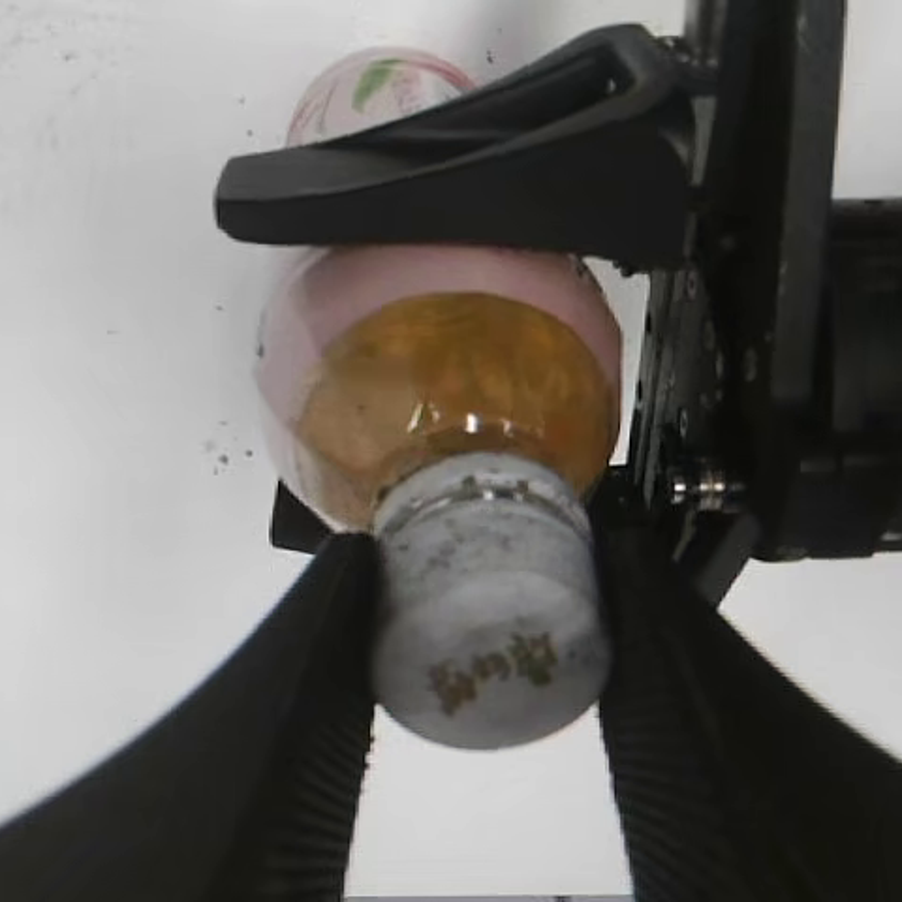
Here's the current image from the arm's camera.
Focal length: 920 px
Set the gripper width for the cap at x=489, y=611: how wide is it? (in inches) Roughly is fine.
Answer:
Close to 1 in.
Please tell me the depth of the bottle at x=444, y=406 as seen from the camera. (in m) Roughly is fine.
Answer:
About 0.13 m from the camera.
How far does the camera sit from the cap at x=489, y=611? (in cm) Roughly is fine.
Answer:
It's 10 cm away.
